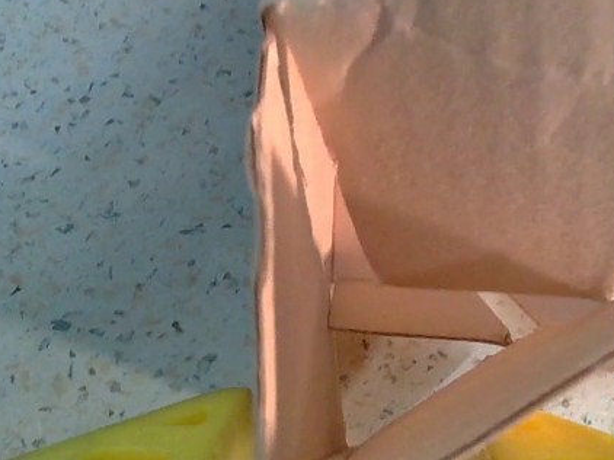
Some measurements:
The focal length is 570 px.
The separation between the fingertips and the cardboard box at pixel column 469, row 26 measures 65 millimeters.
